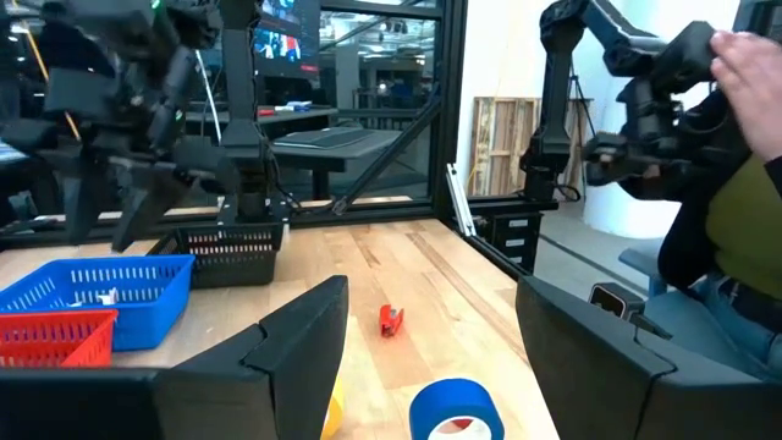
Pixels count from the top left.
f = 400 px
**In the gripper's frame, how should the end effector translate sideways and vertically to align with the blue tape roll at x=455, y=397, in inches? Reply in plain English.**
To center the blue tape roll at x=455, y=397 on the tool axis, the gripper moves 1.2 in right and 5.7 in down.

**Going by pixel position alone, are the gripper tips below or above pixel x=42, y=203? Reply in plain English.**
In the photo, the gripper tips are below pixel x=42, y=203.

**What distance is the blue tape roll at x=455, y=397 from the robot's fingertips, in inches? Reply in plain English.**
Right now, the blue tape roll at x=455, y=397 is 7.3 in from the gripper tips.

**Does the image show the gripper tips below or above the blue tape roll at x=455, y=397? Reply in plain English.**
In the image, the gripper tips are above the blue tape roll at x=455, y=397.

